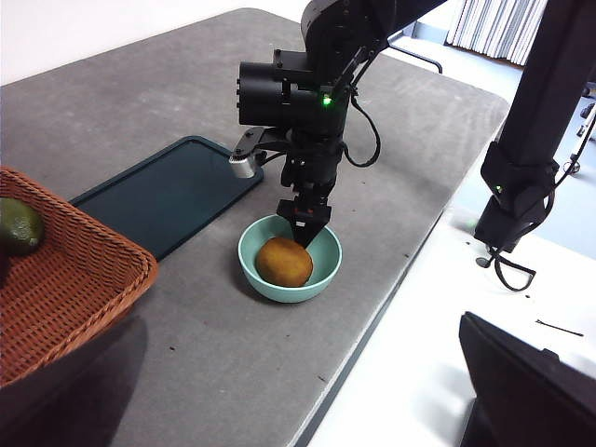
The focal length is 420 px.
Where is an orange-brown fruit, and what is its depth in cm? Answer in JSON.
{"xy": [285, 262], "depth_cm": 48.7}
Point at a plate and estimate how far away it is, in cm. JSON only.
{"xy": [168, 191], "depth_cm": 61.1}
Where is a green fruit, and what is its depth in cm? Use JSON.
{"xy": [19, 226], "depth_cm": 46.5}
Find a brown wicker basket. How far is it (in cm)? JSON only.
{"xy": [56, 279], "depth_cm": 47.4}
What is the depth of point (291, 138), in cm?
43.3
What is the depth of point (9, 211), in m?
0.469
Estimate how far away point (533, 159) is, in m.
0.499
